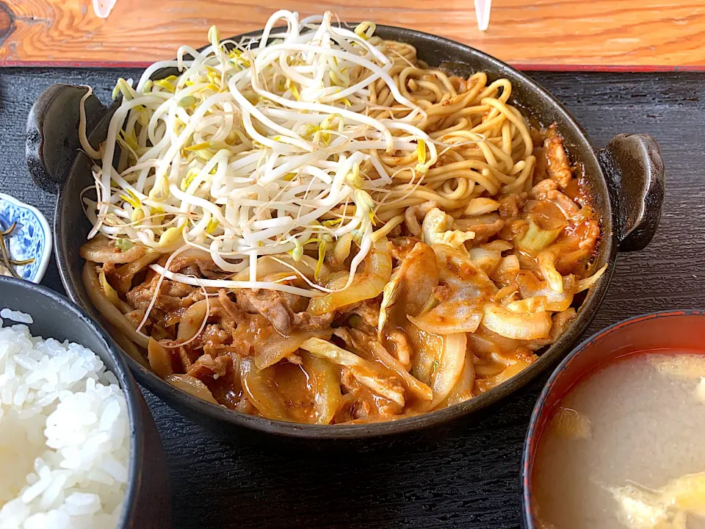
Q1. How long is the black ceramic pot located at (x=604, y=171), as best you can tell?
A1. 8.7 inches

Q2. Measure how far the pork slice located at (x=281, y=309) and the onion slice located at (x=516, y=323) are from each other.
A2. 3.2 inches

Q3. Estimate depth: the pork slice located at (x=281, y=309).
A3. 11.3 inches

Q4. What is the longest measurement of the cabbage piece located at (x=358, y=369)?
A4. 1.5 inches

